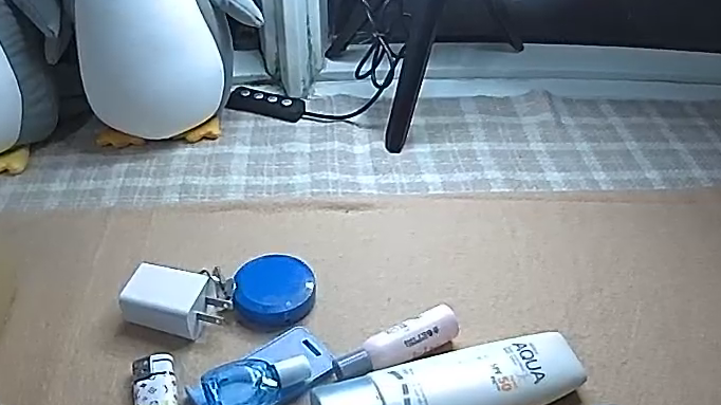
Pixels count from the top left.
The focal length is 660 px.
Edge to edge, the blue round tin spans 50 mm.
From the lens, the tan mat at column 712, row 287 is about 373 mm away.
The camera is separated from the blue round tin by 384 mm.
